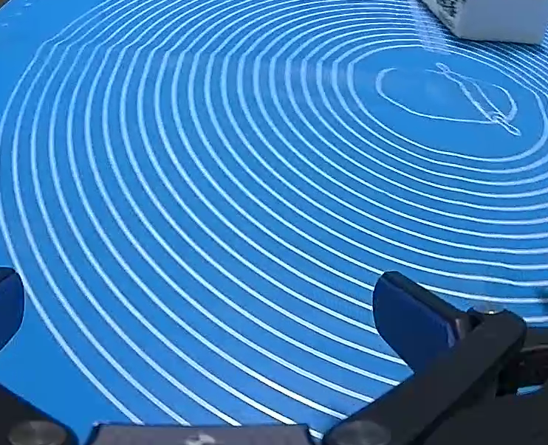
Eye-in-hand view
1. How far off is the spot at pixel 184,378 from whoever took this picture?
It's roughly 18.3 cm from the lens.
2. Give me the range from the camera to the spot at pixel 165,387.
It's about 17.9 cm away.
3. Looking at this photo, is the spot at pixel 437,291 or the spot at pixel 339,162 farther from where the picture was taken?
I think the spot at pixel 339,162.
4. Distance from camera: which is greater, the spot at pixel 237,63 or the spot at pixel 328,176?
Farther: the spot at pixel 237,63
